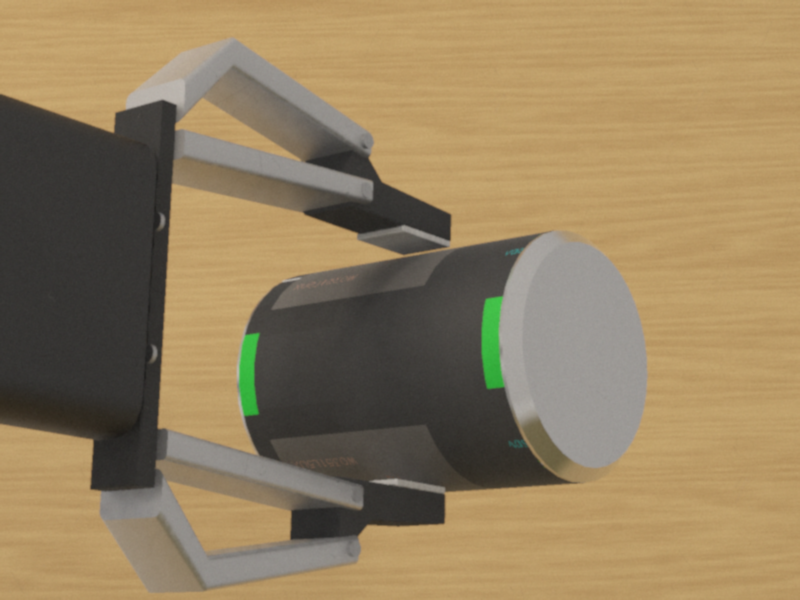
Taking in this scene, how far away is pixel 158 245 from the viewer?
1.437ft

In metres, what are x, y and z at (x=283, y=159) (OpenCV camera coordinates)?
(-0.032, -0.038, 0.474)

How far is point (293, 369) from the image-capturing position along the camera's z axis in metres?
0.525

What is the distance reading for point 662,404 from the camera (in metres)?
1.587

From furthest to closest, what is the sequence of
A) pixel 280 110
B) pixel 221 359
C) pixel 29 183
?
pixel 221 359 → pixel 280 110 → pixel 29 183

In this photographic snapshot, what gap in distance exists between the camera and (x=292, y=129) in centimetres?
49.5

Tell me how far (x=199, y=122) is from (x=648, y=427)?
524 millimetres

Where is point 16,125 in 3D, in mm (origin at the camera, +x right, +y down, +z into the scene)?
(-89, -41, 403)

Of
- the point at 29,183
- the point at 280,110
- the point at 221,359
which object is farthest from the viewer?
the point at 221,359

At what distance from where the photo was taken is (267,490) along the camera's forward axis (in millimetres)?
461

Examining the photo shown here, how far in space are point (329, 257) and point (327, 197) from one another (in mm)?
1145

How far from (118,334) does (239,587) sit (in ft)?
3.727

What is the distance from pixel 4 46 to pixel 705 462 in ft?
2.603

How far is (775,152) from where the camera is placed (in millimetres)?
1678

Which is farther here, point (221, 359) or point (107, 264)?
point (221, 359)

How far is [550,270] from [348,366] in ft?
0.220

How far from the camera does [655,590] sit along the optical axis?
152.6cm

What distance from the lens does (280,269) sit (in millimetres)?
1634

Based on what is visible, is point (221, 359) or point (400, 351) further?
point (221, 359)

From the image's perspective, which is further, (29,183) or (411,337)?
(411,337)

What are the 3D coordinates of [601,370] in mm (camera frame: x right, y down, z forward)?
(59, 21, 507)

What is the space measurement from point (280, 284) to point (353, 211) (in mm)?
62

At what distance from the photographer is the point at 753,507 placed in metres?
1.552
